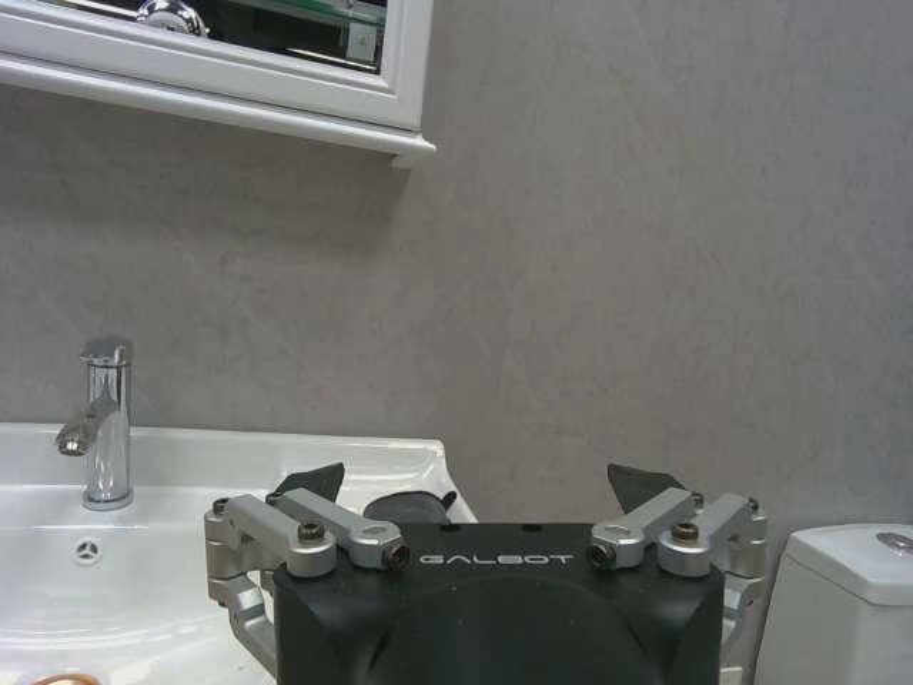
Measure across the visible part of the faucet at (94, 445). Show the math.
True size ≈ 19.6 cm
Edges: (94, 338), (94, 510)
Size in the image = 510 − 338 = 172 px
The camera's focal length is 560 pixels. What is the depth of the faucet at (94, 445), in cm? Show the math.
Distance = focal length × true size / size in the image = 560 × 19.6 / 172 = 63.8 cm
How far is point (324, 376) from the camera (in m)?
0.75
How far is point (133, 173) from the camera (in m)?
0.65
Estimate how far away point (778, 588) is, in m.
1.02
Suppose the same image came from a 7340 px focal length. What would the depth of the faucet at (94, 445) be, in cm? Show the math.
Distance = focal length × true size / size in the image = 7340 × 19.6 / 172 = 836.4 cm
